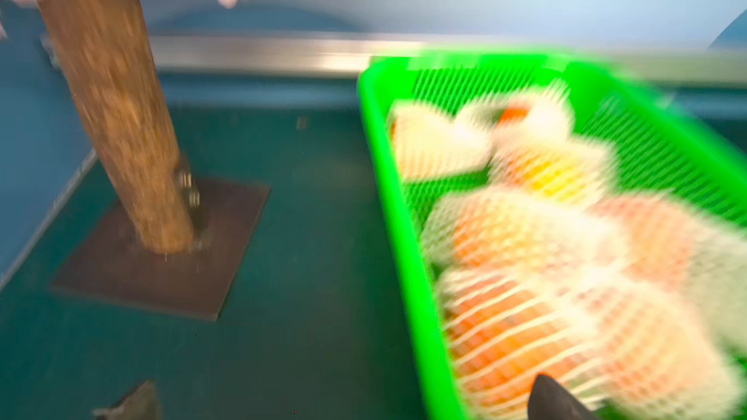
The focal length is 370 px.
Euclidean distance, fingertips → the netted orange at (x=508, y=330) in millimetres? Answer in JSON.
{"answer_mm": 147}
